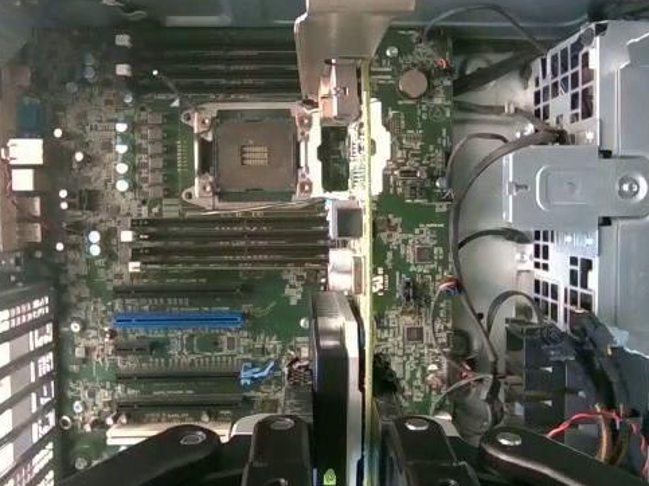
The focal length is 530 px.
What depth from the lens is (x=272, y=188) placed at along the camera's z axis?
0.375 metres

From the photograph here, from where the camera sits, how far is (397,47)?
376mm

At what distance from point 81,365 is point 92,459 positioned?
0.069 meters

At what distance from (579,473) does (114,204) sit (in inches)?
13.69

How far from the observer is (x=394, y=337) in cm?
38.9

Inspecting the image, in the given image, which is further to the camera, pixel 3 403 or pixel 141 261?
pixel 141 261

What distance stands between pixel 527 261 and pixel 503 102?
12.2 cm

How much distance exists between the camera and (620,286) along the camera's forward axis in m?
0.313

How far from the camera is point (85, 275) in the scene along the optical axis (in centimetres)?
37.6

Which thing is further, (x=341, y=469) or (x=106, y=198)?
(x=106, y=198)

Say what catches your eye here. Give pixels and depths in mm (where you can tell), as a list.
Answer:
- board [425,247]: 385 mm
- gpu [343,302]

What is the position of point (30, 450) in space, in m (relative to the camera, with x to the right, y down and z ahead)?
(-0.190, 0.134, 0.340)

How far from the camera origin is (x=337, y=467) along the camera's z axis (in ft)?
0.429

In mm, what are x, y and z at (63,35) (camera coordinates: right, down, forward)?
(-184, -146, 363)

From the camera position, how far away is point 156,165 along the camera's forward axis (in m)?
0.365

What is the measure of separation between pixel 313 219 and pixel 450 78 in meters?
0.142

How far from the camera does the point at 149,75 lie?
0.366m
